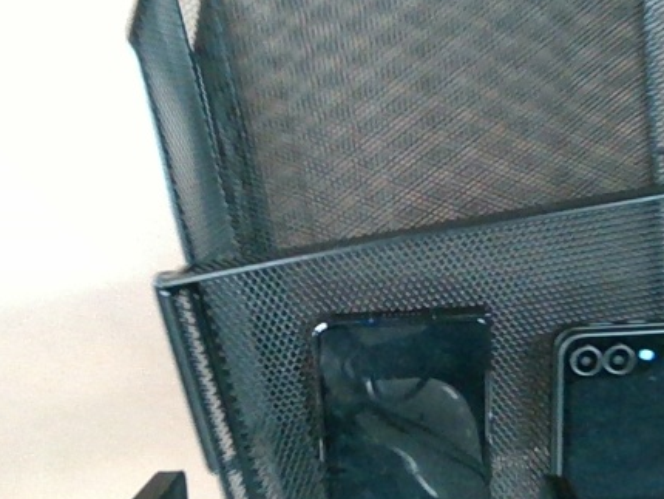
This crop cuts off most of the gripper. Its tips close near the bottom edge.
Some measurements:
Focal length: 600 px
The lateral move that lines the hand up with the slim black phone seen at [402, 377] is 0.9 cm to the right.
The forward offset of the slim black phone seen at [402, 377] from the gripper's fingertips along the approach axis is 7.9 cm.
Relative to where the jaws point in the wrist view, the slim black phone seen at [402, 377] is 0.8 cm up.
